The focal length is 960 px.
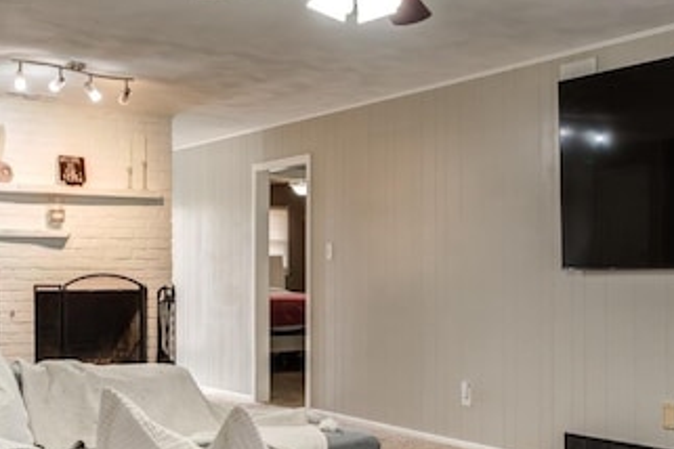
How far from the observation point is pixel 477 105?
590 cm

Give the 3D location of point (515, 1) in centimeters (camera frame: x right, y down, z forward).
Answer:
(79, -99, 431)

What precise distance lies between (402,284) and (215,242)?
267 cm

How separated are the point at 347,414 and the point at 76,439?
328 cm

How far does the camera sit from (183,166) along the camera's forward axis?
9.19m

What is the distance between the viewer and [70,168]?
700 cm

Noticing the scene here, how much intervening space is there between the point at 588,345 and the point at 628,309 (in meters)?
0.33

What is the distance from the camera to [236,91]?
20.9 ft

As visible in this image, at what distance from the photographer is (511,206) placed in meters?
5.65

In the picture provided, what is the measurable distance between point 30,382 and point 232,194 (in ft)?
14.7

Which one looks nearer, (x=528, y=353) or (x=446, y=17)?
(x=446, y=17)

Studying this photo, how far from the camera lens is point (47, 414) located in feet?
12.9

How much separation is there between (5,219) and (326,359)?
2492mm

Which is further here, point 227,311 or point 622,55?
point 227,311

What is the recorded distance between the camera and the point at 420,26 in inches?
187

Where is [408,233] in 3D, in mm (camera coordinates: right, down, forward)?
(477, 65, 6417)

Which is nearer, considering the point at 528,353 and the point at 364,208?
the point at 528,353

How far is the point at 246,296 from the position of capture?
8142 millimetres

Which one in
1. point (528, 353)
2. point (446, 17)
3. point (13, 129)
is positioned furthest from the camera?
point (13, 129)

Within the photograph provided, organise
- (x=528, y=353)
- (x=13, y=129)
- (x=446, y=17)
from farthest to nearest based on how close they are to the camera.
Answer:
(x=13, y=129) → (x=528, y=353) → (x=446, y=17)

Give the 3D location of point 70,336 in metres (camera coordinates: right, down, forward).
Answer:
(-1.90, 0.80, 6.92)

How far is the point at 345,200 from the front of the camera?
701cm

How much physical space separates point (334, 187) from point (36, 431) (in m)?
3.63
